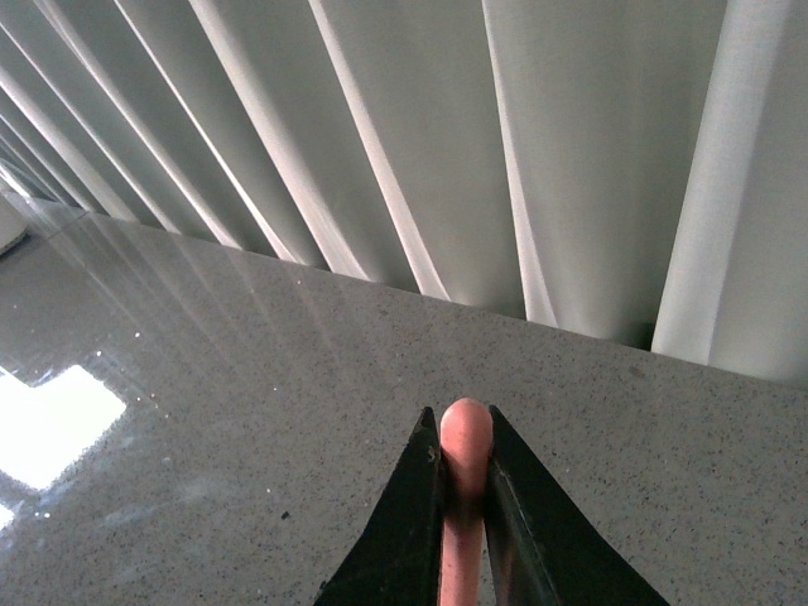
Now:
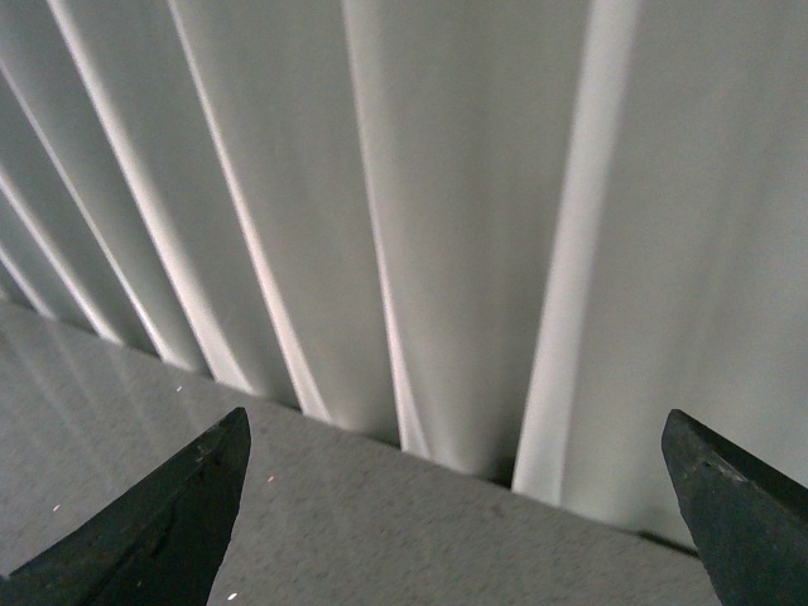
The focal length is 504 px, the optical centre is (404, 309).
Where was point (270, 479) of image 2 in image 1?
[396, 355]
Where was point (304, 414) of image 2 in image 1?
[422, 294]
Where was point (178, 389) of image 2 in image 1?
[298, 283]
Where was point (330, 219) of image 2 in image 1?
[436, 68]
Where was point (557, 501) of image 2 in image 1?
[705, 360]
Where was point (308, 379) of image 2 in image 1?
[424, 255]
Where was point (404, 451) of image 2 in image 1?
[529, 320]
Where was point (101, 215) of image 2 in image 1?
[205, 113]
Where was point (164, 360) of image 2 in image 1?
[282, 258]
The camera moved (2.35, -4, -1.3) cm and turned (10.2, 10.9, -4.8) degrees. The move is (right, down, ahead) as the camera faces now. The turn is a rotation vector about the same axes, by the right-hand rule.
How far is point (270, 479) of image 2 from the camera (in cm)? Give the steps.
Match in image 1: (396, 355)
Lens distortion: small
Without the rotation = (396, 355) rotated by (-10.2, -10.9, 4.8) degrees = (289, 445)
Shift in y = 445 - 479 = -34 px
Pixels from centre = 445 - 309 = 136 px
Depth = (focal length * move down - pixels from centre * move ahead) / shift = (504 * (-4) - 136 * (-1.3)) / (-34) = (-2016 - (-176.8)) / (-34) = -1839.2 / (-34) = 54.1 cm
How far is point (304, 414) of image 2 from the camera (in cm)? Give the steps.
Match in image 1: (422, 294)
Lens distortion: small
Without the rotation = (422, 294) rotated by (-10.2, -10.9, 4.8) degrees = (322, 382)
Shift in y = 382 - 414 = -32 px
Pixels from centre = 382 - 309 = 73 px
Depth = (focal length * move down - pixels from centre * move ahead) / shift = (504 * (-4) - 73 * (-1.3)) / (-32) = (-2016 - (-94.9)) / (-32) = -1921.1 / (-32) = 60.0 cm
